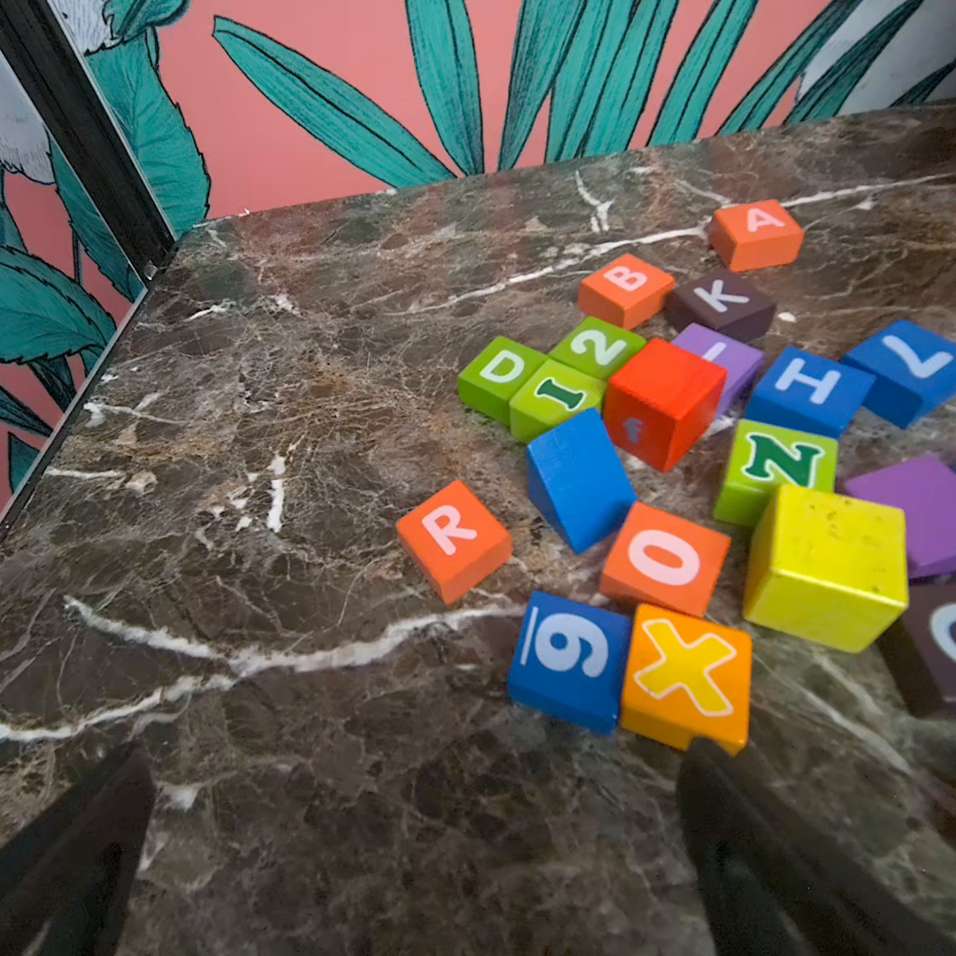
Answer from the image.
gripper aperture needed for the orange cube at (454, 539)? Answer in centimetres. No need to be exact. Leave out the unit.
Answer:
3
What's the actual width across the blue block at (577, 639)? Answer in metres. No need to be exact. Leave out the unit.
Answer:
0.03
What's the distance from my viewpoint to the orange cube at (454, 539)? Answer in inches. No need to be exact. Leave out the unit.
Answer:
7
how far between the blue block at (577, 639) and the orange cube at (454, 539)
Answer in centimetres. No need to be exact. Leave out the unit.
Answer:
5
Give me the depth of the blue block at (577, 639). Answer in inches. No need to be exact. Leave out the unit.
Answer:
6
